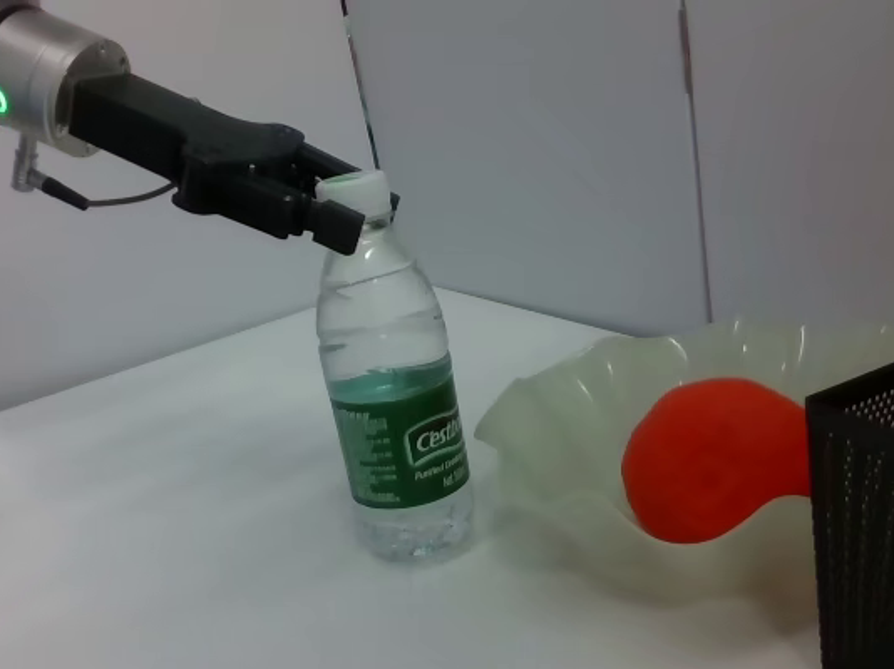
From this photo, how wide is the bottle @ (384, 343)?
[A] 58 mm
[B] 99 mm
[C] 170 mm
[A]
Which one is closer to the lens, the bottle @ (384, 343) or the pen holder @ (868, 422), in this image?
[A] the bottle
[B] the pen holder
[B]
